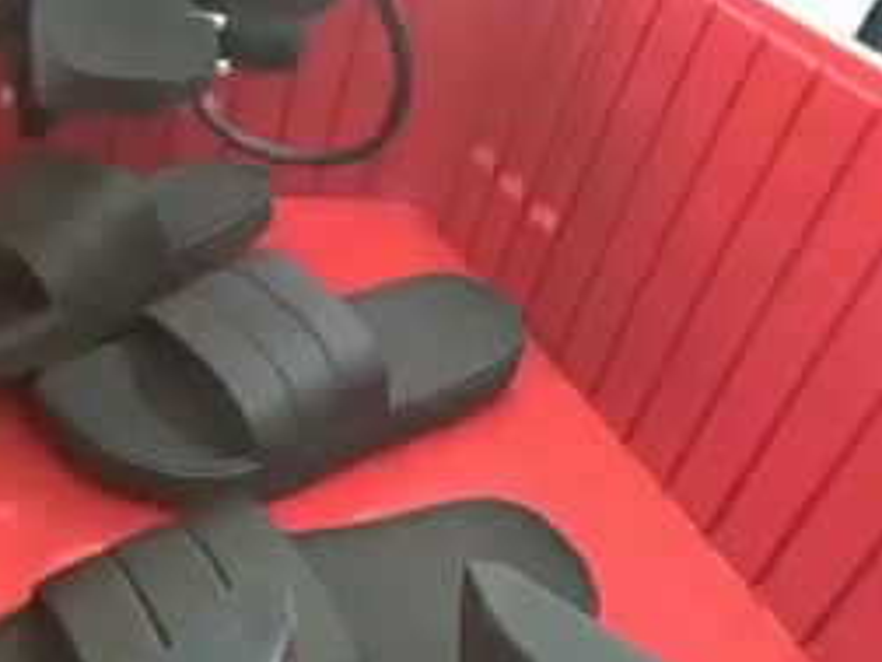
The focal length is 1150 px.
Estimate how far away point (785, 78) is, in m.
0.441
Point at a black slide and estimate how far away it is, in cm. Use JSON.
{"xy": [274, 380], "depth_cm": 44.1}
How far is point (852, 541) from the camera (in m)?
0.423
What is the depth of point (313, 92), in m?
0.618
